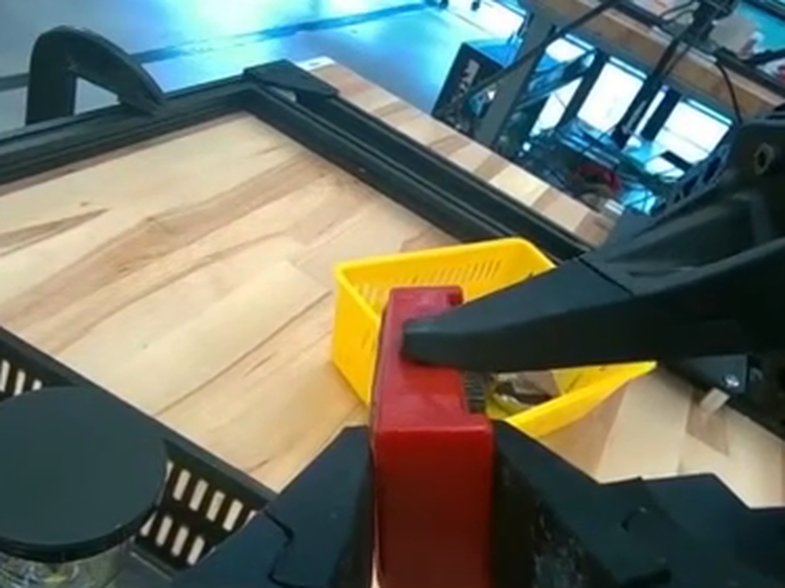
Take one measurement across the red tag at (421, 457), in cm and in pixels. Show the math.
Actual size ≈ 1.6 cm
Opposite edges: (371, 457), (492, 457)
Size in pixels = 492 - 371 = 121 px
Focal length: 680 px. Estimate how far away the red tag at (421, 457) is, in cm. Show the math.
Distance = focal length · actual size / size in pixels = 680 · 1.6 / 121 = 9.0 cm
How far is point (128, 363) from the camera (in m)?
0.317
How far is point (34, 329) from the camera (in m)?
0.313
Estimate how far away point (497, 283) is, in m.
0.422
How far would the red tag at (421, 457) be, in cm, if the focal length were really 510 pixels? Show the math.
Distance = focal length · actual size / size in pixels = 510 · 1.6 / 121 = 6.7 cm
